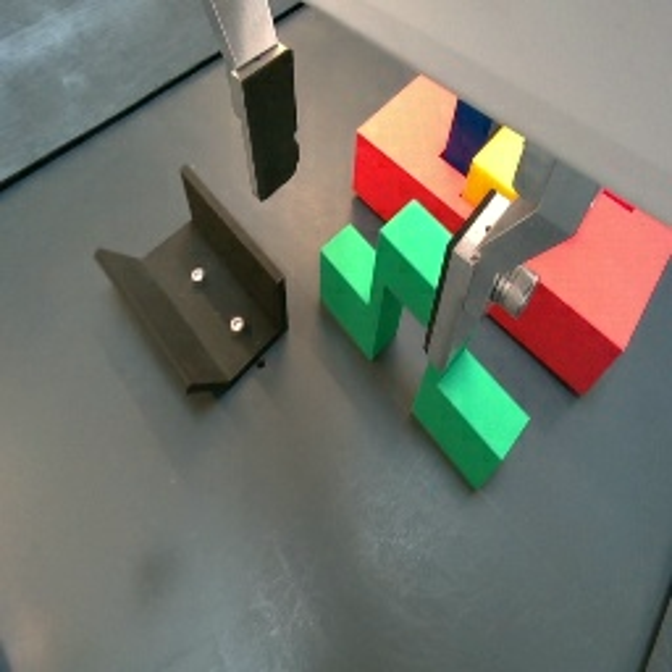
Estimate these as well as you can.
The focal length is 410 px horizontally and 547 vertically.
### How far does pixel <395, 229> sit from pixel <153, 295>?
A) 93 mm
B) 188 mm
B

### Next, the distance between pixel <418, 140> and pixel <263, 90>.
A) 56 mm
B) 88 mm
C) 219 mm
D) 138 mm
C

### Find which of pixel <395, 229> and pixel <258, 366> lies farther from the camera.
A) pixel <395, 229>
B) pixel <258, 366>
B

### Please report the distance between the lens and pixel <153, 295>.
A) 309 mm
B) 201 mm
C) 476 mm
A

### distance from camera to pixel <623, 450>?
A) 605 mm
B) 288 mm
B

